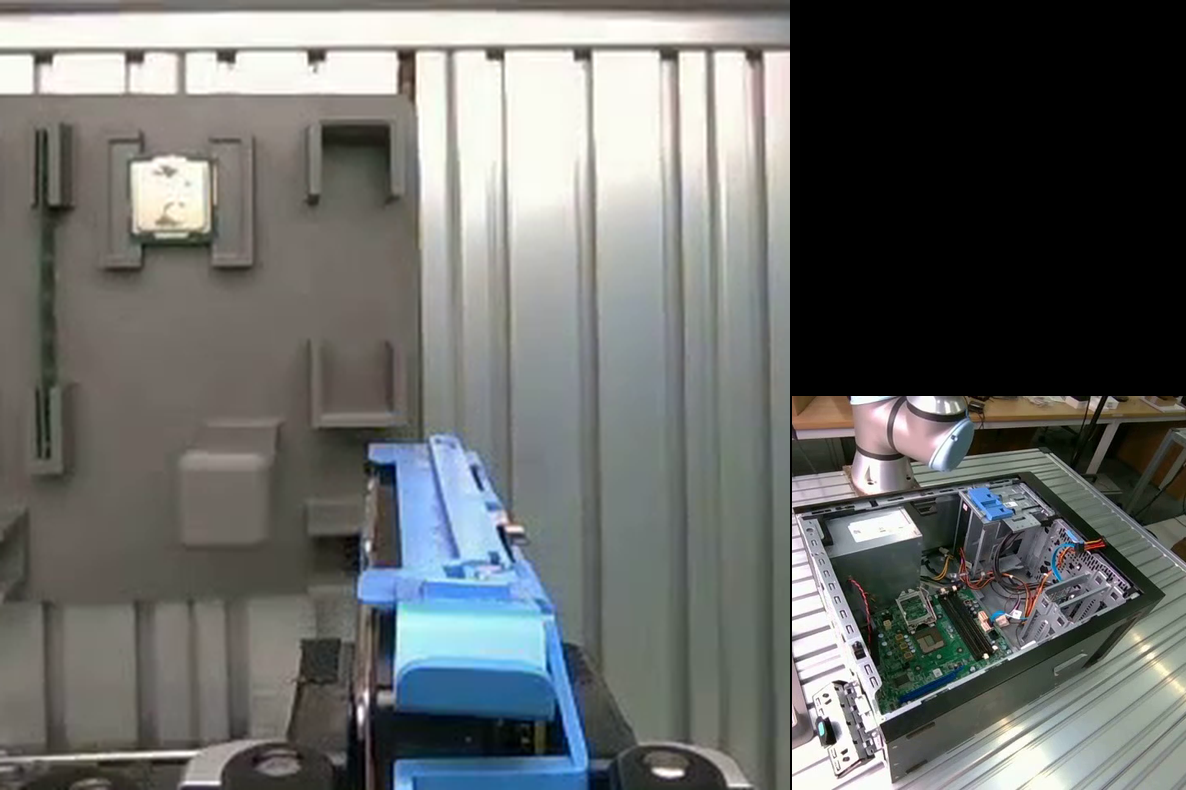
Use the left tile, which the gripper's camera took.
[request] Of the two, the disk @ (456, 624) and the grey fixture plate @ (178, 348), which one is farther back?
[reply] It's the grey fixture plate.
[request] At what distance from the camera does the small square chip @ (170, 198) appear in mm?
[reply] Estimated at 460 mm.
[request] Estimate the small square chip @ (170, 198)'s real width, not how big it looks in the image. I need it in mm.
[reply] 33 mm or so.
